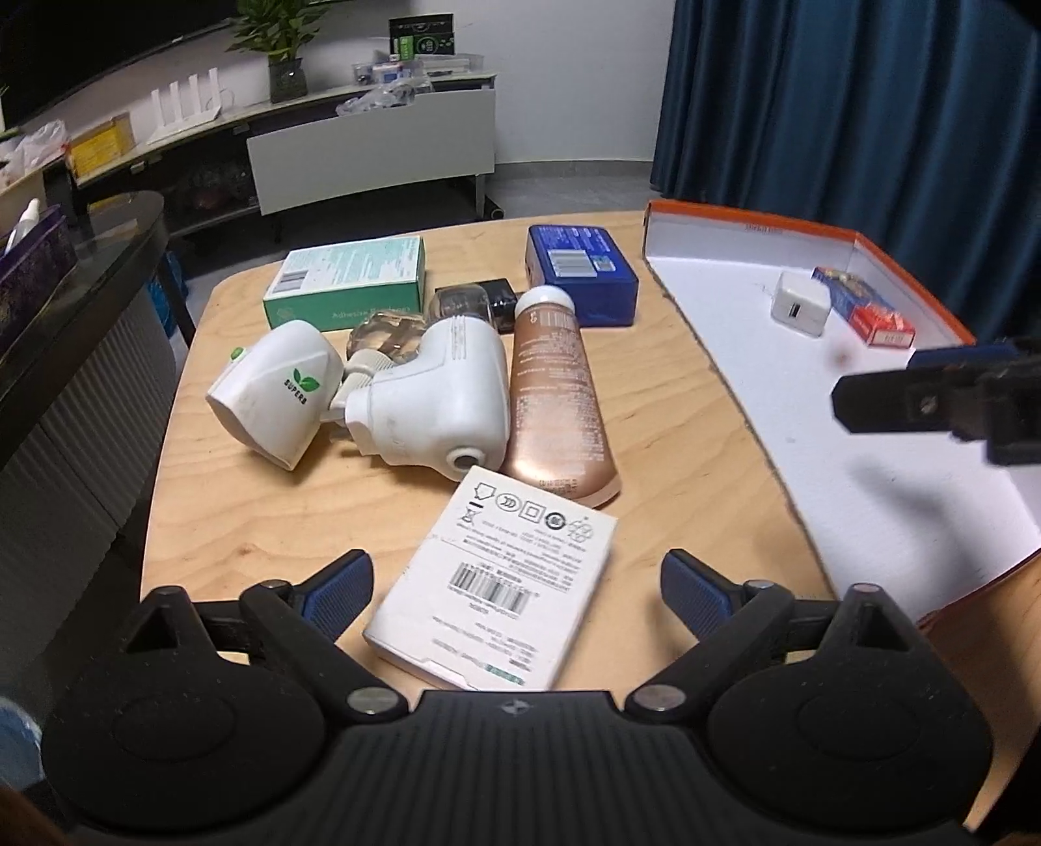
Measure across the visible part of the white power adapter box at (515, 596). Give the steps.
Actual size: about 5.6 cm
Endpoints: (416, 552), (578, 625)
Size in pixels = sqrt((578 - 416)^2 + (625 - 552)^2) = 178 px
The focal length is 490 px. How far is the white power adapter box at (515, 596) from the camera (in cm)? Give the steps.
Depth = focal length * actual size / size in pixels = 490 * 5.6 / 178 = 15.4 cm
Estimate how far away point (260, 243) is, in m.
1.220
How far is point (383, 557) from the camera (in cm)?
17.8
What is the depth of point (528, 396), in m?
0.211
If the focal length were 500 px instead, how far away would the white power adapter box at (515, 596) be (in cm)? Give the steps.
Depth = focal length * actual size / size in pixels = 500 * 5.6 / 178 = 15.7 cm
